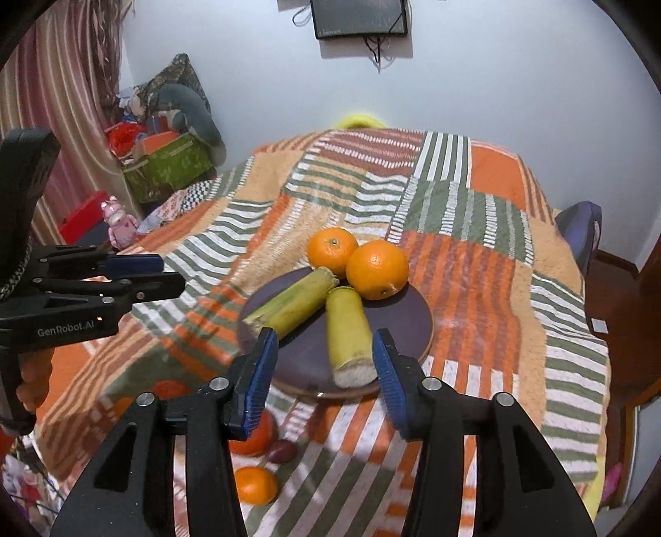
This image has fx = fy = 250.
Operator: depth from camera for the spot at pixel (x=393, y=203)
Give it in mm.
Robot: ~364 mm
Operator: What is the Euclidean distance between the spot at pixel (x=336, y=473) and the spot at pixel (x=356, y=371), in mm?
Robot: ~84 mm
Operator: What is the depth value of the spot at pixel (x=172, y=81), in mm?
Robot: ~976 mm
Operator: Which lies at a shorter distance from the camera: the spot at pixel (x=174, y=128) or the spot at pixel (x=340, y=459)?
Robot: the spot at pixel (x=340, y=459)
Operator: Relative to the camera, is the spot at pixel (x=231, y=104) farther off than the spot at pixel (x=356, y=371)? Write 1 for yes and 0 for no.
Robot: 1
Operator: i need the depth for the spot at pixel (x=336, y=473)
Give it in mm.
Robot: ~148 mm
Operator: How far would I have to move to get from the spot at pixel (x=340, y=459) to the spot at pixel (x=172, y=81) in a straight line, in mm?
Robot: ~1759 mm
